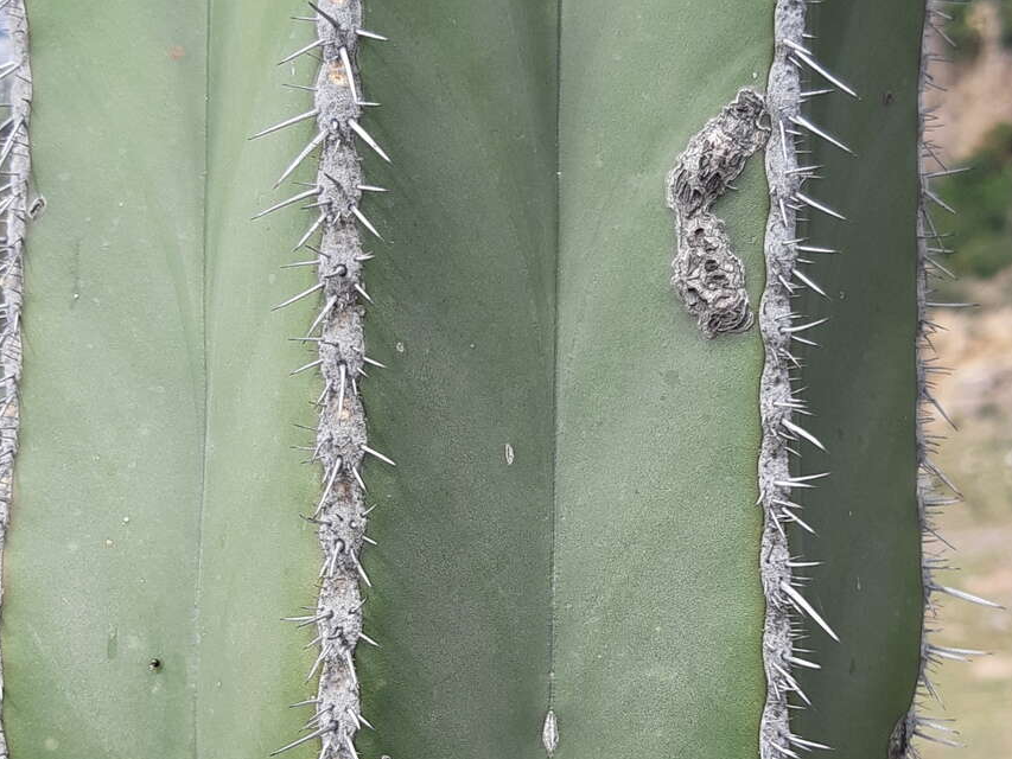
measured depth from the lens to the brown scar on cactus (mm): 434
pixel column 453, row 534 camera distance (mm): 433
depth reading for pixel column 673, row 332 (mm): 437
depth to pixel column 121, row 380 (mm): 474
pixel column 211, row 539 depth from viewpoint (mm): 458
